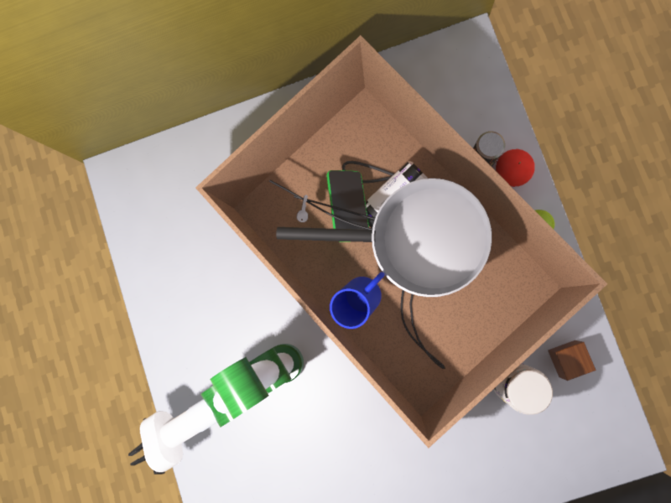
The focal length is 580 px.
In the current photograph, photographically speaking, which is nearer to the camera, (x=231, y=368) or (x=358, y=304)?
(x=231, y=368)

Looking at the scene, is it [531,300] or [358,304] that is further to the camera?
[531,300]

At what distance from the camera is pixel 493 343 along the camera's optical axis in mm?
1167

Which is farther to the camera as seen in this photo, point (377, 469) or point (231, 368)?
point (377, 469)

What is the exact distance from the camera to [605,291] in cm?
178.1

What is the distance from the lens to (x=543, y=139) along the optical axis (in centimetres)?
184.2

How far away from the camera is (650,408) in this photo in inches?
68.41

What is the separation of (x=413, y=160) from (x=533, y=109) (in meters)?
0.834

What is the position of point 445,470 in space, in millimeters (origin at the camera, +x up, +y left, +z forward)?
(-439, -221, 1155)

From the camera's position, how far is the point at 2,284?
1959mm

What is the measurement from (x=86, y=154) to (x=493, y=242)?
2.942ft

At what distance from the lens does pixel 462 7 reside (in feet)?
3.876

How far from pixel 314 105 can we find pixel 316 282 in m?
0.362

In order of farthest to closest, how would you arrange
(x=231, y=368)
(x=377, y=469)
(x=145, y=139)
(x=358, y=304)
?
(x=145, y=139) → (x=377, y=469) → (x=358, y=304) → (x=231, y=368)

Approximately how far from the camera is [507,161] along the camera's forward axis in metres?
1.137

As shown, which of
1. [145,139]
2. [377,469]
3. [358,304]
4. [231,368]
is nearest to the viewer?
[231,368]

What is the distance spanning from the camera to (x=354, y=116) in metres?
1.237

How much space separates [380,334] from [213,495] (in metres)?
0.479

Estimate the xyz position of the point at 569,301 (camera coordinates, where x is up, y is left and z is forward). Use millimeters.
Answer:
(-88, -410, 1014)

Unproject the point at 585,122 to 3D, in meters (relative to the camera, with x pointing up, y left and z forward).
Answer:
(0.409, -0.793, 1.835)

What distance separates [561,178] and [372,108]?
87.0 cm

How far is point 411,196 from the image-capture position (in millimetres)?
1092

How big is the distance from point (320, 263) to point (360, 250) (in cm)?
8.7
